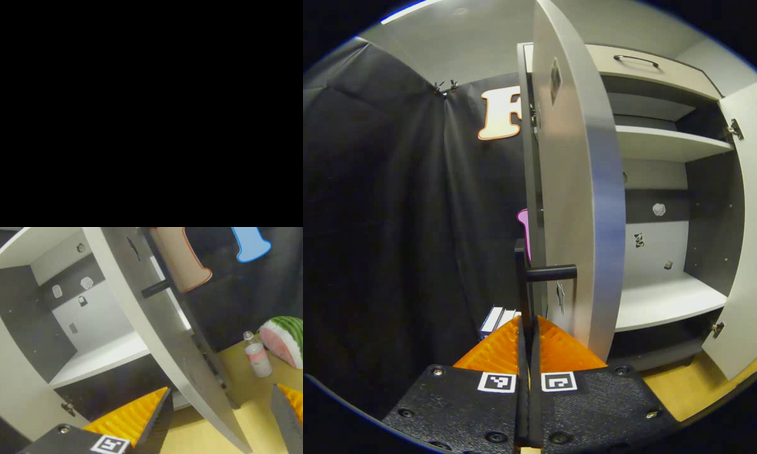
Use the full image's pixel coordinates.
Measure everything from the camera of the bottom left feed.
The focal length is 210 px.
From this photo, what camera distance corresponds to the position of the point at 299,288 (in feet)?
2.593

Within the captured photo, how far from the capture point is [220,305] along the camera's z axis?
2.960ft

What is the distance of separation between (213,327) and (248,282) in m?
0.307

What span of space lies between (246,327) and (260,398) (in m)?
0.561

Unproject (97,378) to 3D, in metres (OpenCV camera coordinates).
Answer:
(-0.210, 0.164, 0.747)

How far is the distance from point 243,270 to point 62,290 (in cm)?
74.3

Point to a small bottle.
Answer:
(259, 355)

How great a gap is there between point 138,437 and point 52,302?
720 mm

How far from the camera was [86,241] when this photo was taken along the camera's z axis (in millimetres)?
563

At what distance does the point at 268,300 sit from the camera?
843mm

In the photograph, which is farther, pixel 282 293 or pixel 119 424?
pixel 282 293

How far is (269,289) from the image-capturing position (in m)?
0.809

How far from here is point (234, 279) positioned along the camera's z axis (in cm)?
81.3

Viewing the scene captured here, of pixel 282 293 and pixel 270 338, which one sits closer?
pixel 270 338

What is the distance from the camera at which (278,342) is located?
48.9 centimetres

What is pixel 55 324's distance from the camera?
71.5 cm

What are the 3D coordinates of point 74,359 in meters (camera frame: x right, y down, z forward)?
(-0.279, 0.085, 0.705)

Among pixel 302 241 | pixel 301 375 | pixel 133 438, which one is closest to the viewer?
pixel 133 438
